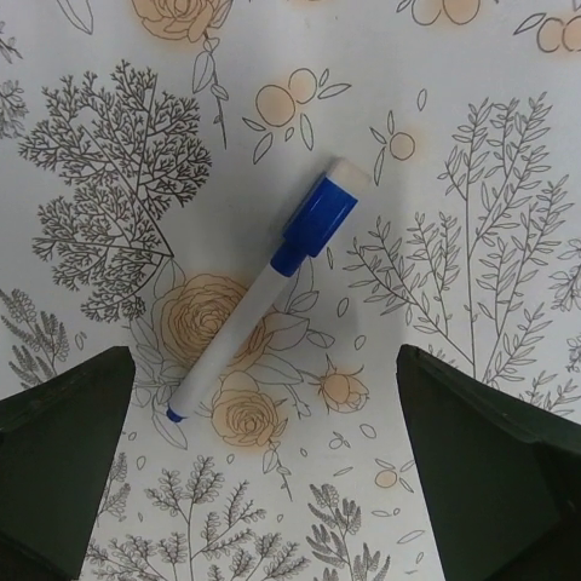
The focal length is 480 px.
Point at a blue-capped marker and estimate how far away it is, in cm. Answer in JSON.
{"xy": [331, 202], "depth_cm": 14.4}
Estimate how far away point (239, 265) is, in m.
0.164
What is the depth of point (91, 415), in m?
0.114
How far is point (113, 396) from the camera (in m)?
0.130
